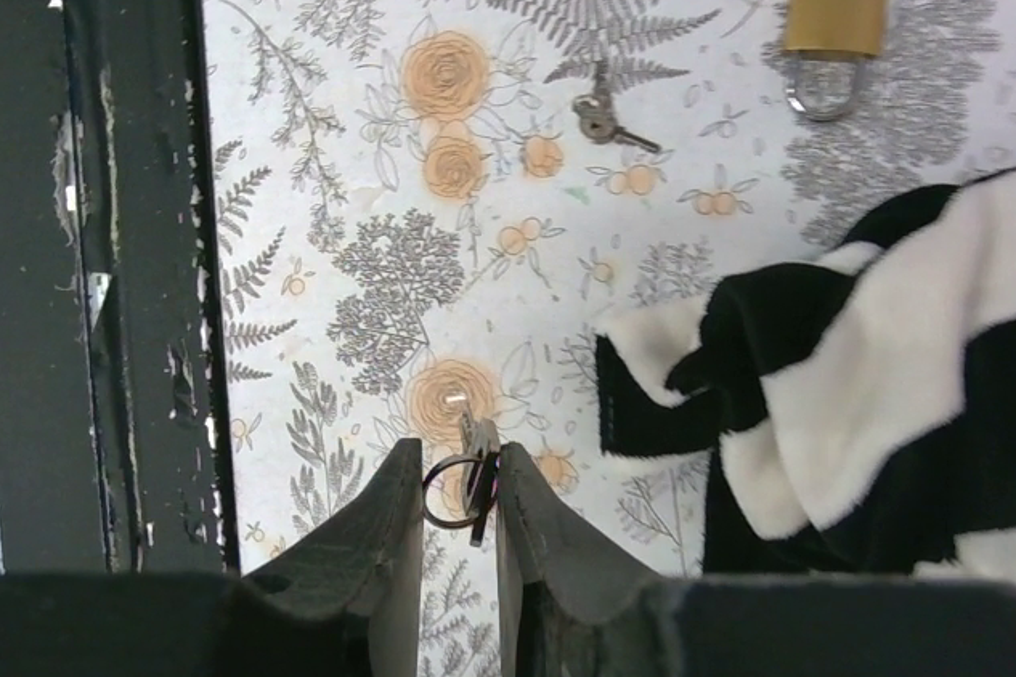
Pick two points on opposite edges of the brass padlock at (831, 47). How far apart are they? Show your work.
Physical span ≈ 3.8 cm
Edges: (783, 41), (879, 53)
Apparent span = √((879 − 783)² + (53 − 41)²) = 97 px
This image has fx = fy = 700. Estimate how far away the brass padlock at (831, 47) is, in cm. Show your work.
Depth = focal length × physical span ÷ apparent span = 700 × 3.8 ÷ 97 = 27.4 cm
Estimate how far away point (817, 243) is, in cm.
29.2
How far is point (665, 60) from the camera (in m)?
0.30
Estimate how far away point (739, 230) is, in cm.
29.6
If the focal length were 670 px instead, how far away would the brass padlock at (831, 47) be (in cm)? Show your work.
Depth = focal length × physical span ÷ apparent span = 670 × 3.8 ÷ 97 = 26.2 cm
